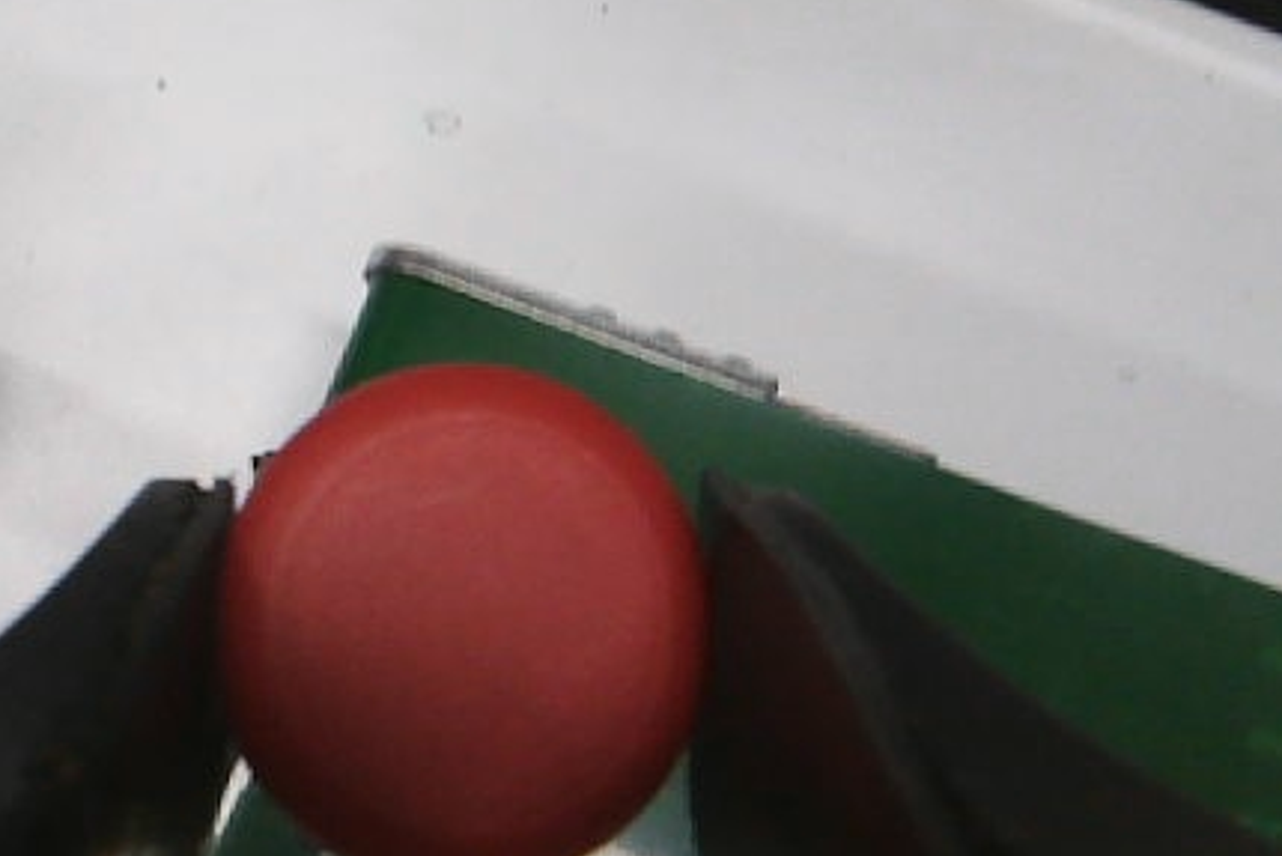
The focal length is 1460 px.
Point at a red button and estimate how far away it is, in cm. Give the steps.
Location: (460, 595)
Opposite edges: (222, 627), (702, 627)
Size in pixels = 702 - 222 = 480 px
True size ≈ 3.6 cm
Depth = focal length · true size / size in pixels = 1460 · 3.6 / 480 = 10.9 cm
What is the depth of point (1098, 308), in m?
0.37
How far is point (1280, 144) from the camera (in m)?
0.39
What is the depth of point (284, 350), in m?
0.34
